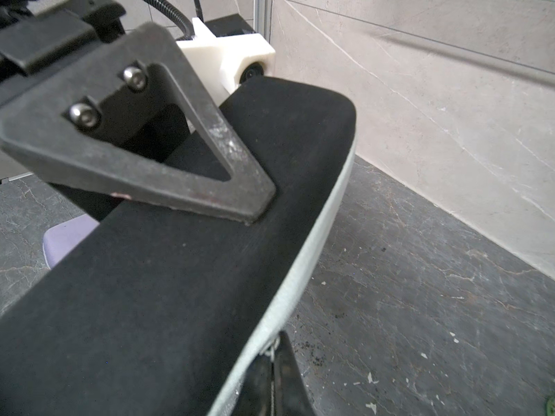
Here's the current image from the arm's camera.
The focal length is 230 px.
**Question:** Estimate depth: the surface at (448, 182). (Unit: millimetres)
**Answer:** The camera is 445 millimetres from the surface at (448, 182).

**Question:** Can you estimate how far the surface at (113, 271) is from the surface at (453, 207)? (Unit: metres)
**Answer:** approx 0.546 metres

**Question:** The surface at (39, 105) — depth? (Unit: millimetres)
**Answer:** It's about 66 millimetres away.

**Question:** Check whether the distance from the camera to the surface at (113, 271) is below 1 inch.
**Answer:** no

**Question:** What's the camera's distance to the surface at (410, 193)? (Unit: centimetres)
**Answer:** Its depth is about 47.0 centimetres.

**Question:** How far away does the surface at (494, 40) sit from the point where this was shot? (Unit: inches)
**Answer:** Close to 13.1 inches.

